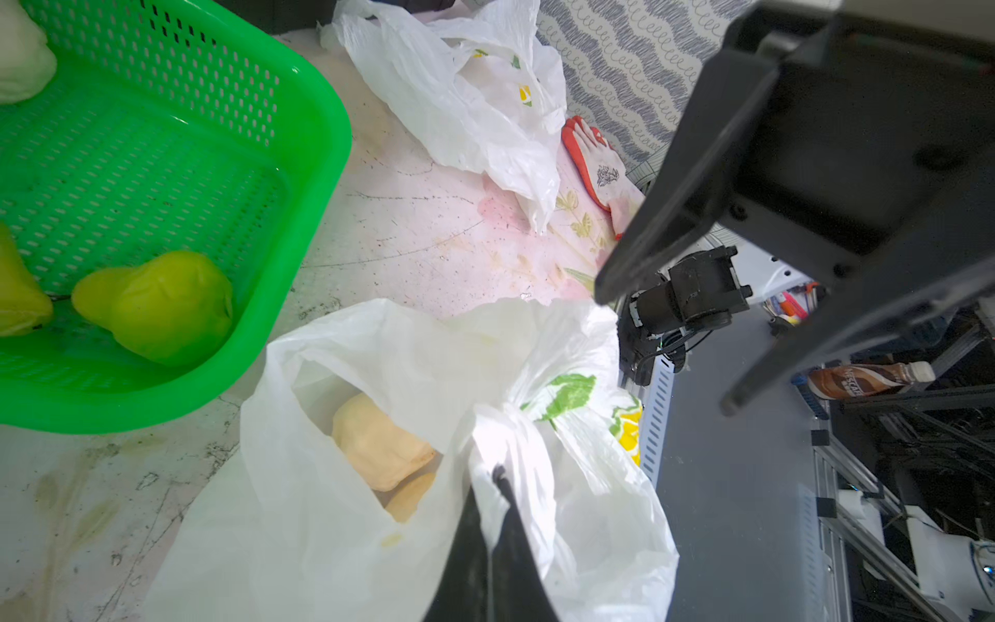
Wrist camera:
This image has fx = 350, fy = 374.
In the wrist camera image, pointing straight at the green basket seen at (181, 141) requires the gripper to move up.
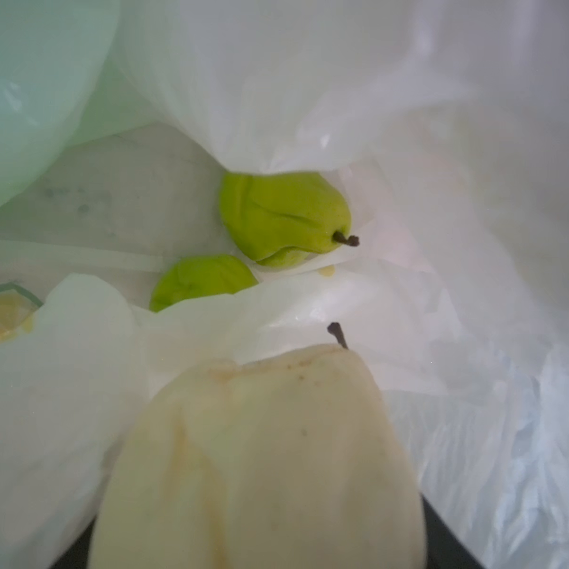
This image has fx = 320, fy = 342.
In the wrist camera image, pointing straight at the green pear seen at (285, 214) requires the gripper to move up.
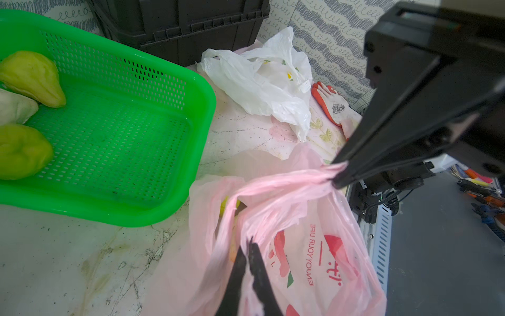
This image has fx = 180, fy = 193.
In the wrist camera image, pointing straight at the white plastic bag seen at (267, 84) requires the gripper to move up.
